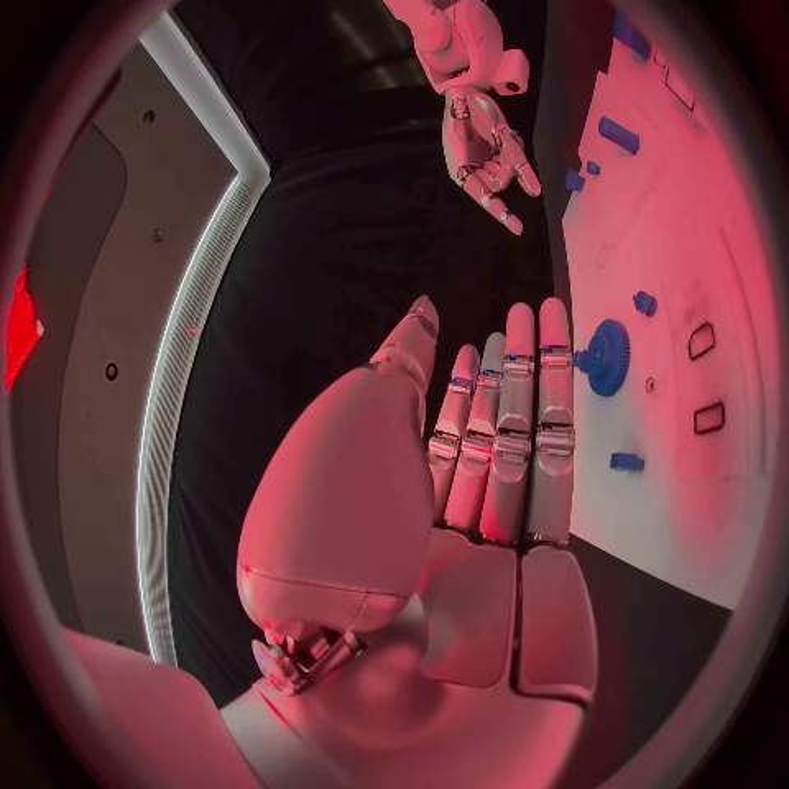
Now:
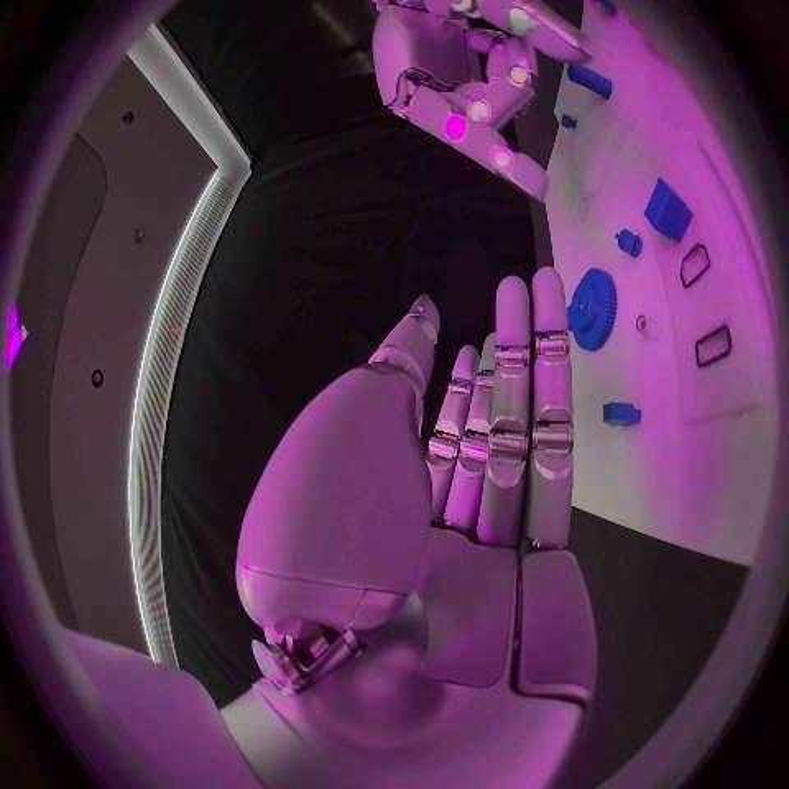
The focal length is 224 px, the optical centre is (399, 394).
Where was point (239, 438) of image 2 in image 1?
[251, 443]
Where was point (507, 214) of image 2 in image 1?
[523, 239]
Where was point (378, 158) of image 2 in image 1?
[398, 175]
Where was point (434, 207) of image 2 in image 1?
[453, 229]
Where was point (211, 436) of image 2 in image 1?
[223, 438]
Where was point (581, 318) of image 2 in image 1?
[596, 365]
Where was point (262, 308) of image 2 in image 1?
[279, 316]
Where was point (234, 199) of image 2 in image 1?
[253, 204]
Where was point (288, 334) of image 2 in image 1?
[305, 345]
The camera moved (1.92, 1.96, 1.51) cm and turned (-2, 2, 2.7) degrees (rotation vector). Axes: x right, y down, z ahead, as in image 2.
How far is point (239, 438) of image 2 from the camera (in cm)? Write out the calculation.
In image 1: (251, 443)
Lens distortion: too large to triangulate
Depth: about 70.6 cm
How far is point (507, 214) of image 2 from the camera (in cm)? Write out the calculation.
In image 1: (523, 239)
Lens distortion: too large to triangulate
Depth: about 61.2 cm
